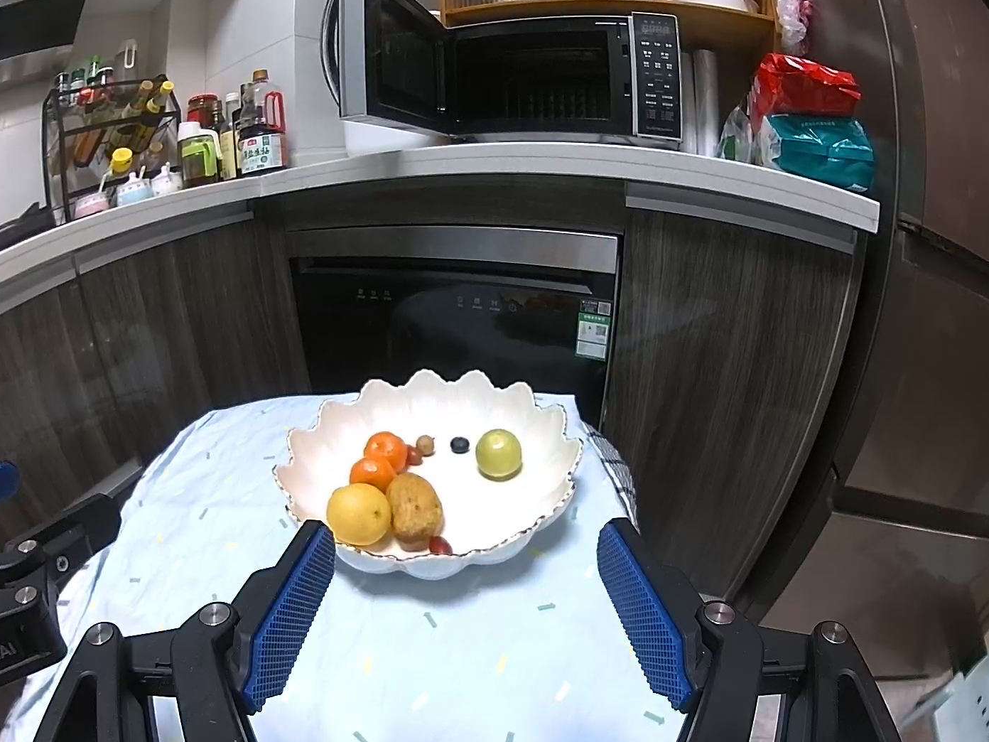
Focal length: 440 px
1. Edge to edge, how wide is the green plum at (496, 451) in inches? Digits only.
1.8
2. Measure how far the green plum at (496, 451) and the white scalloped bowl at (488, 519) are from each other. Give it in inches. Digits only.
2.7
